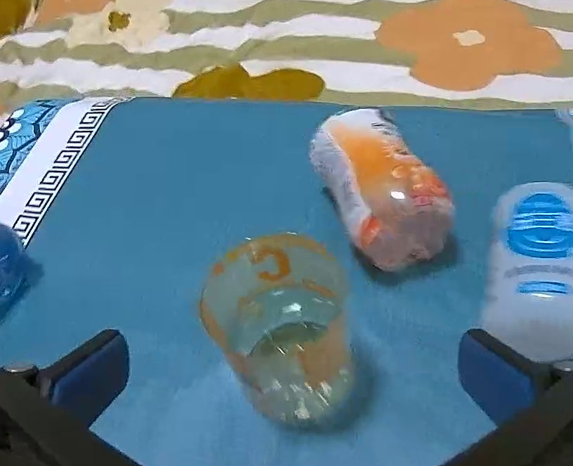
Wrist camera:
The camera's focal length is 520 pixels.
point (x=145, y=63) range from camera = 86.7 cm
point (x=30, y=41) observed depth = 100.7 cm
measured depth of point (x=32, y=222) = 37.7 cm
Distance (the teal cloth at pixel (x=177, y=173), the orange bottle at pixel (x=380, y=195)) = 17.7 cm
